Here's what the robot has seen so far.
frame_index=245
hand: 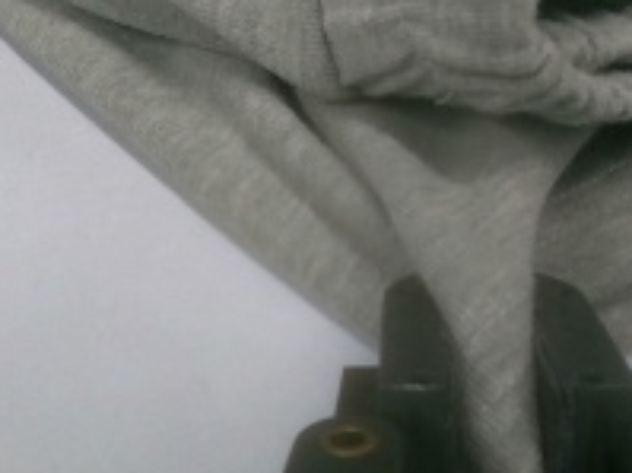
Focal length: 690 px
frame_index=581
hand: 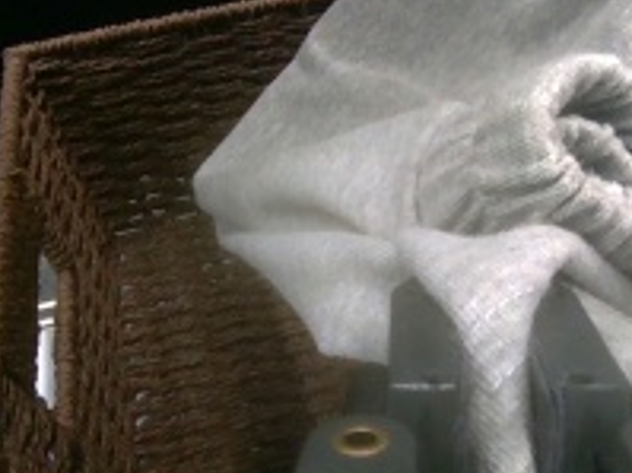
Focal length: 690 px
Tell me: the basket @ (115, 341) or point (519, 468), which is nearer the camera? Point (519, 468) is in front.
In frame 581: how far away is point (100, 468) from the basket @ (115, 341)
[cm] About 8.6 centimetres apart.
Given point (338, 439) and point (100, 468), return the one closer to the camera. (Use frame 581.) Pretty sure it's point (338, 439).
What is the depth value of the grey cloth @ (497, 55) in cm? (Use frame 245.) 9.5 centimetres.
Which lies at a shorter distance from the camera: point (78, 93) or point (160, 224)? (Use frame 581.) Point (78, 93), I think.
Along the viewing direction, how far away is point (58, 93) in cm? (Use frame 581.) The depth is 32.9 centimetres.
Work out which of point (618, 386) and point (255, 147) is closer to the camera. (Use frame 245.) That's point (618, 386).
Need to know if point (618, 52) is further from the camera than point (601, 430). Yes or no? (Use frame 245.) yes
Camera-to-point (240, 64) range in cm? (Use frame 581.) That's 34.2 centimetres.
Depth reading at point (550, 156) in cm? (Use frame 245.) Close to 10.1 centimetres.
